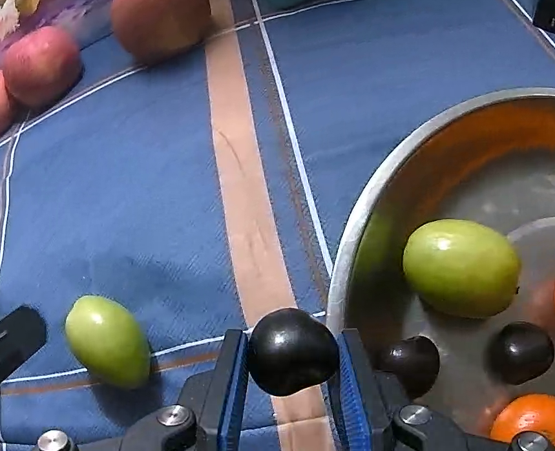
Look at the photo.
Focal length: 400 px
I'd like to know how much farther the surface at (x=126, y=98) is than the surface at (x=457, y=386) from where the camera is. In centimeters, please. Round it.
13 centimetres

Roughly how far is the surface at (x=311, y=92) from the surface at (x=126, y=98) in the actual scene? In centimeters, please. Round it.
14 centimetres

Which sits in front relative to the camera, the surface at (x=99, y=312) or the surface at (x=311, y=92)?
The surface at (x=99, y=312)

